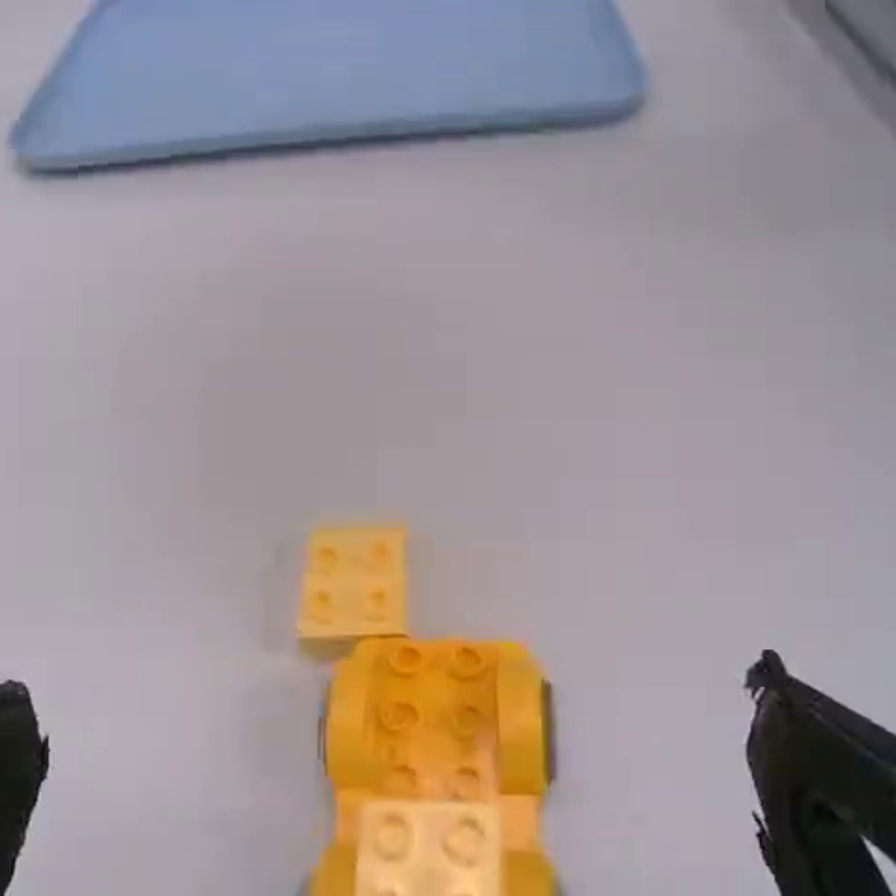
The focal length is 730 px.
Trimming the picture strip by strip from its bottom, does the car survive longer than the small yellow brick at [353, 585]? No
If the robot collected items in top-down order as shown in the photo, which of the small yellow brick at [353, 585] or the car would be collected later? The car
